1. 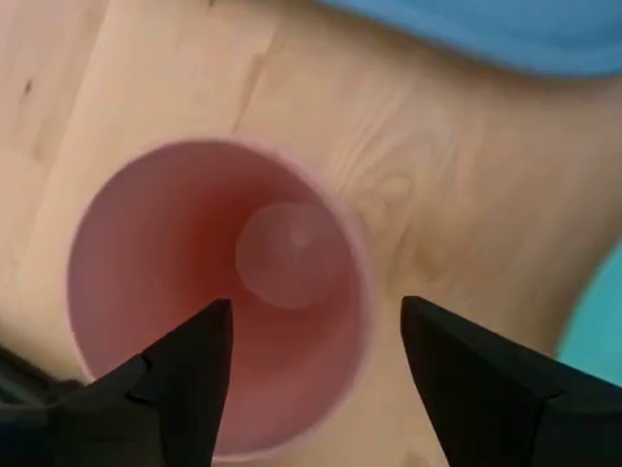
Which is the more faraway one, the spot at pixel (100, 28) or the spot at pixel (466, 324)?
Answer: The spot at pixel (100, 28).
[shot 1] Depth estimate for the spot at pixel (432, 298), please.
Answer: Around 18.9 cm.
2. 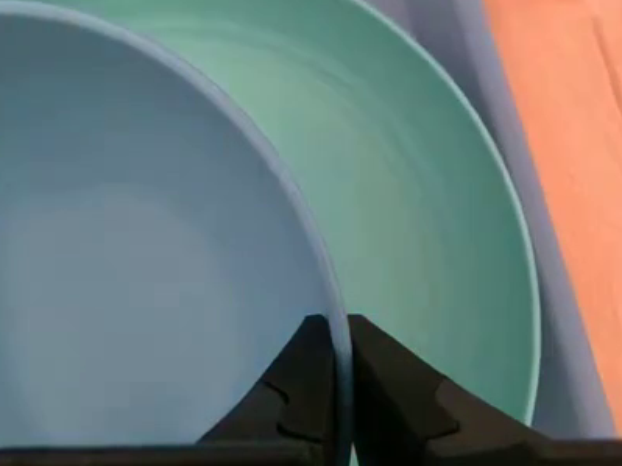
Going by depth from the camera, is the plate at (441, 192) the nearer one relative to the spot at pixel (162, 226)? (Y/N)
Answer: N.
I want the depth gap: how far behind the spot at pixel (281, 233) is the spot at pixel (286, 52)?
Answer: Around 7.2 cm.
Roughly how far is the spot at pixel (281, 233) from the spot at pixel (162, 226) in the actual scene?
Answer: Around 3.3 cm.
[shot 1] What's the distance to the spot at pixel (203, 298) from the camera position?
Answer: Around 16.7 cm.
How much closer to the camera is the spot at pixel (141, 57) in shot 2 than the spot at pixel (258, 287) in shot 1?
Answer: 9.0 cm.
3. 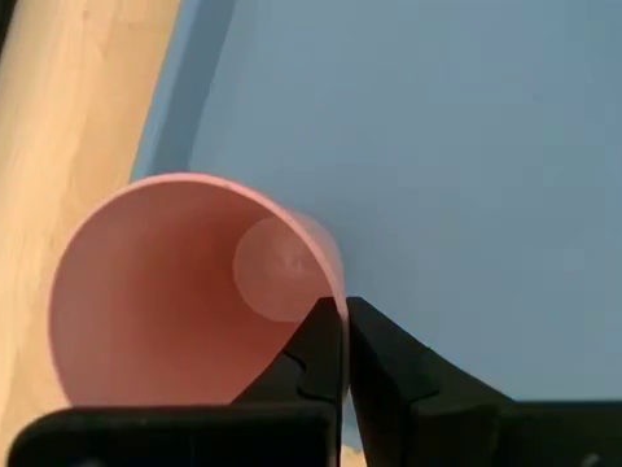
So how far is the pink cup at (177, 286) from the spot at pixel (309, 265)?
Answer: Around 5.2 cm.
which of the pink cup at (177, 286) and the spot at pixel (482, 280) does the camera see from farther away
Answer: The spot at pixel (482, 280).
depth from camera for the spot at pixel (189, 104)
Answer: Around 22.7 cm.
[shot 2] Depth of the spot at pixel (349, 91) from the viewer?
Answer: Around 18.6 cm.
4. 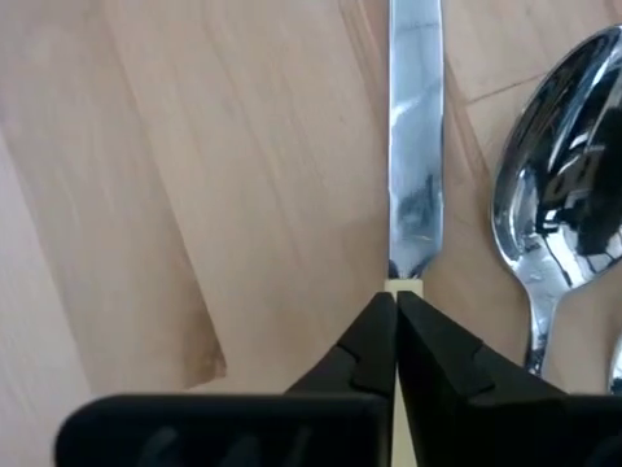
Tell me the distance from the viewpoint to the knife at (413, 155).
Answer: Around 11.5 cm.
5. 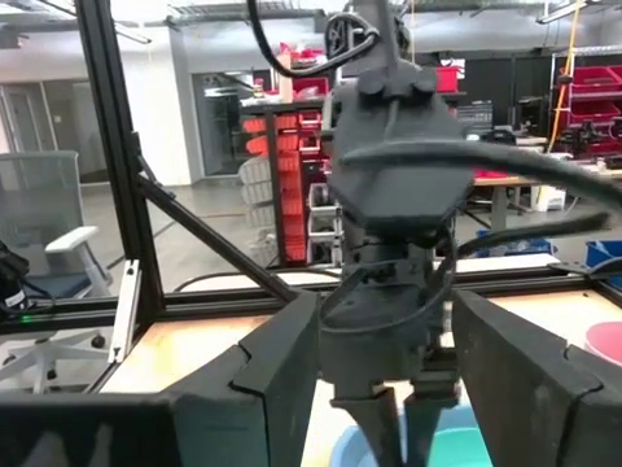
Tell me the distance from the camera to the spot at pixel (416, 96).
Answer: Around 20.7 cm.
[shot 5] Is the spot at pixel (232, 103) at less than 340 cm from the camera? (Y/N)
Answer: N.
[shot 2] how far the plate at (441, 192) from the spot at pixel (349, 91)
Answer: Around 5.0 cm.
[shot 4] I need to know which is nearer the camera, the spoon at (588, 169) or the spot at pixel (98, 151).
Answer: The spoon at (588, 169).
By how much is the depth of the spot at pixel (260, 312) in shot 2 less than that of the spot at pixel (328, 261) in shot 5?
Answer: 230.7 cm.
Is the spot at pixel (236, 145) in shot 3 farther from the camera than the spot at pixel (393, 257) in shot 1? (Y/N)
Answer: Y.
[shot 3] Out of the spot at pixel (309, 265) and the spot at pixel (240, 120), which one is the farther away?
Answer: The spot at pixel (240, 120).
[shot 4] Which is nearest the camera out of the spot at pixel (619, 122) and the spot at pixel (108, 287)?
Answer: The spot at pixel (619, 122).
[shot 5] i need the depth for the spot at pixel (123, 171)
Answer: Around 61.2 cm.
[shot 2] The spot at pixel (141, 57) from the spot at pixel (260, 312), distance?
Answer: Around 6.5 cm.
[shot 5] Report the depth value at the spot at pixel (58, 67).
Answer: Around 460.8 cm.
